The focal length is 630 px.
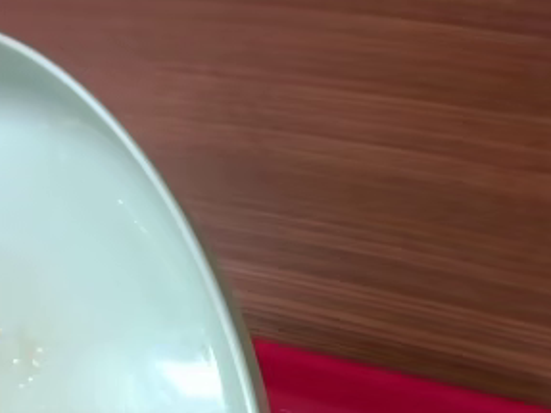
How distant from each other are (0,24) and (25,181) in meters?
0.28

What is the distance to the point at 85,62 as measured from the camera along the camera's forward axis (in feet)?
1.10

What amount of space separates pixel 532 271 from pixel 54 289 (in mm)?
193

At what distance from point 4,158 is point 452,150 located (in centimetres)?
19.9

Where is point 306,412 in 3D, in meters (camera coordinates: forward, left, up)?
(0.236, -0.012, -0.080)

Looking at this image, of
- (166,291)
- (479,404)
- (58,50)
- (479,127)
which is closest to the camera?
(166,291)

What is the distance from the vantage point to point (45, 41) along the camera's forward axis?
348 mm

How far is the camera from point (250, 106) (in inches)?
11.99

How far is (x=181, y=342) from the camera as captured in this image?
0.10m

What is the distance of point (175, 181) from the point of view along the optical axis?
29.5cm

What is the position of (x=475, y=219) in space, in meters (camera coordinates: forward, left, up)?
(0.259, -0.083, -0.006)

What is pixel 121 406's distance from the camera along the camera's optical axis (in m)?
0.11

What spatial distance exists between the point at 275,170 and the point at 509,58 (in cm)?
11.8

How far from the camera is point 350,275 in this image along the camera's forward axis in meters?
0.26

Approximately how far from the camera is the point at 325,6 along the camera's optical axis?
32.1 centimetres

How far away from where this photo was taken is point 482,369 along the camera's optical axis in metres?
0.23

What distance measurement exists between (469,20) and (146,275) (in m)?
0.24

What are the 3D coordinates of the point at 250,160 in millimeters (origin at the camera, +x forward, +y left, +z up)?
(292, 12, 21)

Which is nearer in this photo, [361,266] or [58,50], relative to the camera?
[361,266]

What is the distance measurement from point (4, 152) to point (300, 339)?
15.6cm

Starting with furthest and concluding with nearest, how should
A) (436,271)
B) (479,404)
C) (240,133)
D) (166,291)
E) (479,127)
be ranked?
(240,133)
(479,127)
(436,271)
(479,404)
(166,291)

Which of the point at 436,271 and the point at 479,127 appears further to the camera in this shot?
the point at 479,127

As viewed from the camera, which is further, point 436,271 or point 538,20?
point 538,20
